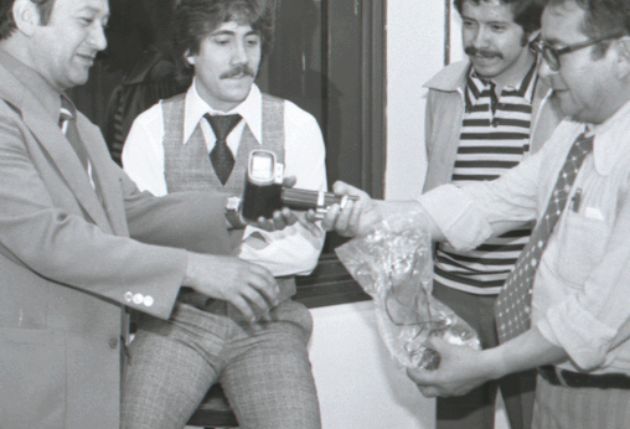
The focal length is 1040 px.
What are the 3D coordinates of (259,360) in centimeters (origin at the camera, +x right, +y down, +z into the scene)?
(-11, 30, 213)

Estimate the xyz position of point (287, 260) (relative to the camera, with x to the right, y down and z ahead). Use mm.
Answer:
(-61, 100, 2235)

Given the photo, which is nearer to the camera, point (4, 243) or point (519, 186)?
point (4, 243)

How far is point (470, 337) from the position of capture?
2.17 metres

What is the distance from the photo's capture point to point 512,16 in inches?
87.6

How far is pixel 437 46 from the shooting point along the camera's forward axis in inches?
90.3

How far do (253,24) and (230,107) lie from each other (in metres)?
0.18

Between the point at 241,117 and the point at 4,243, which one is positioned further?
the point at 241,117

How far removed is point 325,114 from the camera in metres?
2.27

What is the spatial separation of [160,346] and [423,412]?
728 mm

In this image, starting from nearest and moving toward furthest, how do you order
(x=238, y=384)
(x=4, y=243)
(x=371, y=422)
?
(x=4, y=243) → (x=238, y=384) → (x=371, y=422)

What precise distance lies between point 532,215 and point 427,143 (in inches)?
11.3

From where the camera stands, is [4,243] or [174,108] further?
[174,108]

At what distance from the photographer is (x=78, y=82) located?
1.99m

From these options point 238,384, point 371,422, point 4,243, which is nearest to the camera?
point 4,243

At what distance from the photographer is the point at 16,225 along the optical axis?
177cm

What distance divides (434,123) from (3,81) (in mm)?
948

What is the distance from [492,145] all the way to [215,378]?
77 cm

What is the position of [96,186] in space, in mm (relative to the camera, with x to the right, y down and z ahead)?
(-421, -54, 1972)

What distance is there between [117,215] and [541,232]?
2.69 feet

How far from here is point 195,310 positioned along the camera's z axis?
7.01 feet

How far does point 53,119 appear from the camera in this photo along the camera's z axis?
6.22ft

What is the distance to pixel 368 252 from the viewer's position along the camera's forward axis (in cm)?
220
